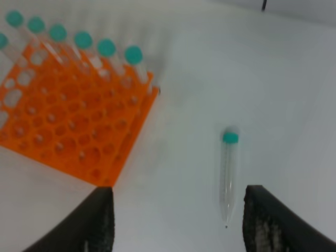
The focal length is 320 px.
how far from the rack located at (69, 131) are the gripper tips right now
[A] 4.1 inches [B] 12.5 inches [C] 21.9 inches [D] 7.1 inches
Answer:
B
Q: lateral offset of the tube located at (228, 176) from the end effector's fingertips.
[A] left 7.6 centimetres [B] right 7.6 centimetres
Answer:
B
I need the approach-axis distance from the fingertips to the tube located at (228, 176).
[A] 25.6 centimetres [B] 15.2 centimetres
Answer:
A
